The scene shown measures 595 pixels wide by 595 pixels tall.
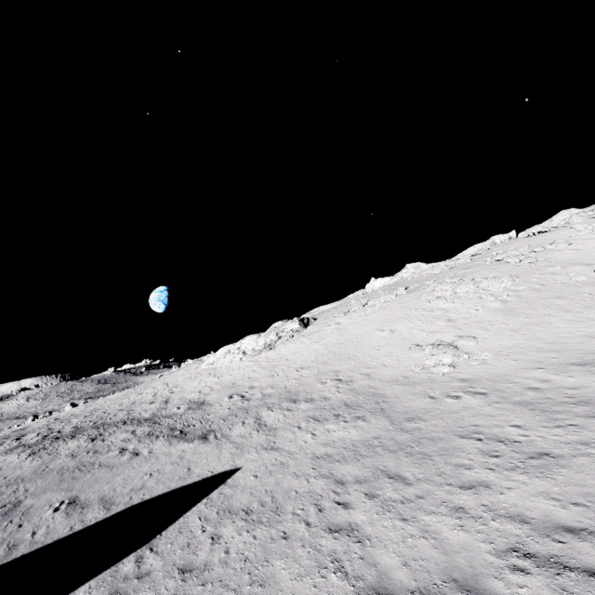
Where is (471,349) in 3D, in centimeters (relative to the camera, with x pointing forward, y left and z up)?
(1936, -1134, -336)

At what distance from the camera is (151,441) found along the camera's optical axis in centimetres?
1795

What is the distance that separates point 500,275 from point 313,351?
792 inches

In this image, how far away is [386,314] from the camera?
31156 mm

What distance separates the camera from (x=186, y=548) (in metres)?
8.94

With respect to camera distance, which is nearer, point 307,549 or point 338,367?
point 307,549

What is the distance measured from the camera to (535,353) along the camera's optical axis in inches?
657

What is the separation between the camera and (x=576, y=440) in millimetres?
9398

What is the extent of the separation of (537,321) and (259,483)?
20.5 meters

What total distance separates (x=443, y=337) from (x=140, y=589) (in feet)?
70.0

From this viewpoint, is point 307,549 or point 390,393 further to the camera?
point 390,393

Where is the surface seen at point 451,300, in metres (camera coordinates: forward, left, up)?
(28.08, -14.52, -0.31)

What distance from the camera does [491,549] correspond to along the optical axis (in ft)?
21.9

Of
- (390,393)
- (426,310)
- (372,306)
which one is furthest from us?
(372,306)

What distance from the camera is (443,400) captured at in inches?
576

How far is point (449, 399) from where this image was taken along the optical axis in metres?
14.6

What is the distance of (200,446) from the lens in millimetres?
15938

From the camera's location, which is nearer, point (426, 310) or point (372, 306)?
point (426, 310)

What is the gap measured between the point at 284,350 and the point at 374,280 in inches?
1066

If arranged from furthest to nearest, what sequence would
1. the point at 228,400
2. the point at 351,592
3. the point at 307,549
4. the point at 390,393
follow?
the point at 228,400 → the point at 390,393 → the point at 307,549 → the point at 351,592

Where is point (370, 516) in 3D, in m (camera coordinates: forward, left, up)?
(8.62, -2.11, -6.34)

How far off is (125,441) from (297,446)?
12199mm

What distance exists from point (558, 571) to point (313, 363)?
2048cm
